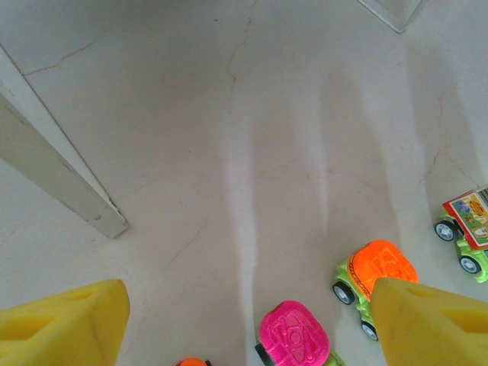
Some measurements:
> Someone named the side of the pink-topped car at 293,338 that the orange-topped car at 378,259 is on and got it right. Which side did they name, right or left?
right
> Suppose the picture is spun 180°: on which side of the pink-topped car at 293,338 does the orange-topped car at 378,259 land, right or left?
left
> Which side of the photo, top or bottom, should a crop start from so that the pink-topped car at 293,338 disappears before the orange-topped car at 378,259?
bottom
